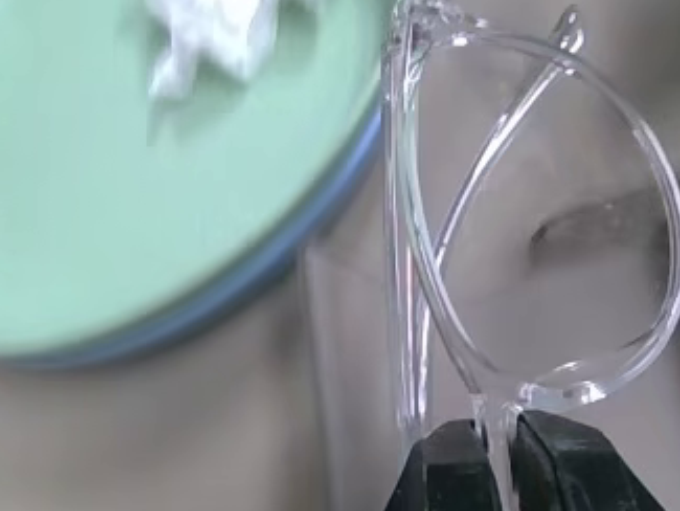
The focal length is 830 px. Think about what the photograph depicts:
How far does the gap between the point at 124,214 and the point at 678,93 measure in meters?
0.156

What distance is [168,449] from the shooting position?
0.216 meters

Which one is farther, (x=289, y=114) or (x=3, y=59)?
(x=3, y=59)

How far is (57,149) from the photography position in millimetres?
274

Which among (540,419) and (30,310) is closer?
(540,419)

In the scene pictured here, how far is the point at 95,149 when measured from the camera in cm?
26.8

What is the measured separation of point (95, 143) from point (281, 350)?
101 mm

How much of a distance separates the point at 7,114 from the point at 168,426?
134mm

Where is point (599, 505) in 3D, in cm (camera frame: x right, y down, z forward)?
(2.3, 2.2, 7.0)

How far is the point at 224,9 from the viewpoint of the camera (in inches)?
10.48

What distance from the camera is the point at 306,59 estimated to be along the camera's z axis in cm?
24.8

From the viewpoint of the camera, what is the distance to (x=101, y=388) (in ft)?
0.766

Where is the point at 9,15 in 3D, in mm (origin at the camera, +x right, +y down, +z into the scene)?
(-117, -84, 315)

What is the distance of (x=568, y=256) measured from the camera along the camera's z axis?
0.622 ft

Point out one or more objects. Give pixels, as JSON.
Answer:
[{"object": "glasses", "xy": [530, 243]}]

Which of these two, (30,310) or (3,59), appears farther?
(3,59)

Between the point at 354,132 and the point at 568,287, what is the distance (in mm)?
66

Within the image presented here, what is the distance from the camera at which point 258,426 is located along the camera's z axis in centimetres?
20.8
